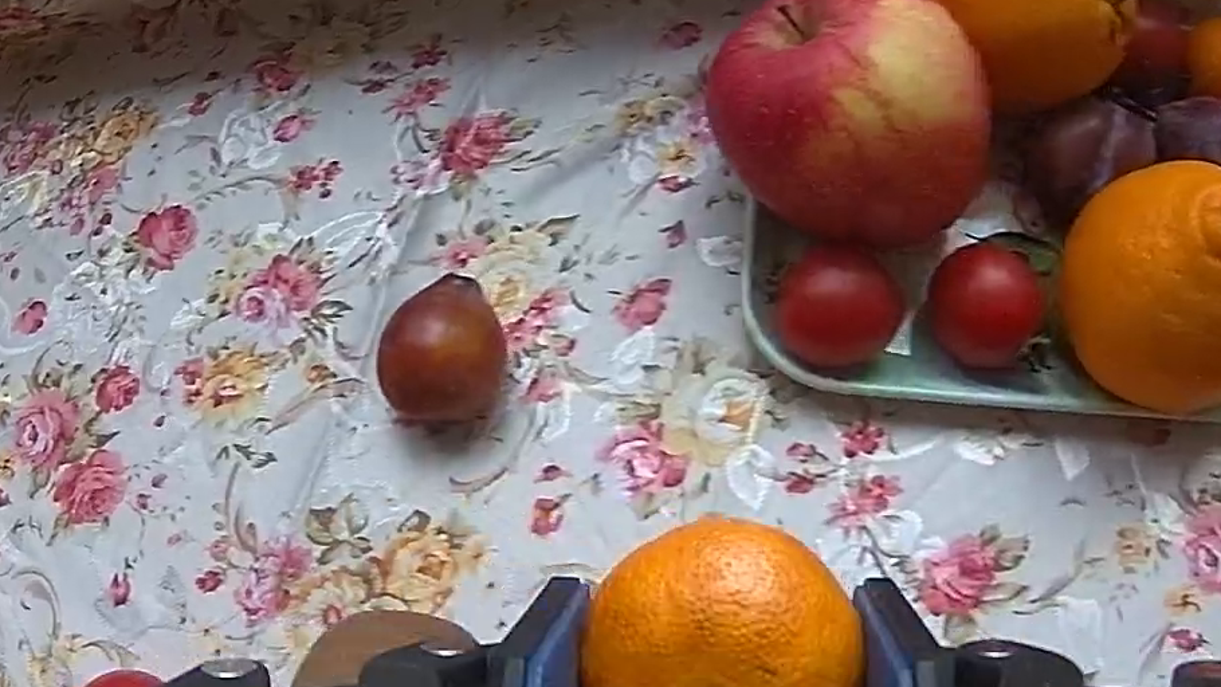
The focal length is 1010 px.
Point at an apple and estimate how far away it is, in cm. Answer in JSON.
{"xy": [850, 90], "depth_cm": 23.5}
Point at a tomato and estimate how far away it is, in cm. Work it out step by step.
Position in the image: (841, 302)
Edges: (776, 307), (905, 307)
Size in the image = 905 - 776 = 129 px
Real size ≈ 3.5 cm
Depth = focal length · real size / size in the image = 1010 · 3.5 / 129 = 27.4 cm
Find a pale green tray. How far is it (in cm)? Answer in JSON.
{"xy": [909, 369], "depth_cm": 28.5}
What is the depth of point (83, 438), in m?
0.28
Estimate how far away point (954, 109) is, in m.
0.24
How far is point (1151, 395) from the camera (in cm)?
25.6
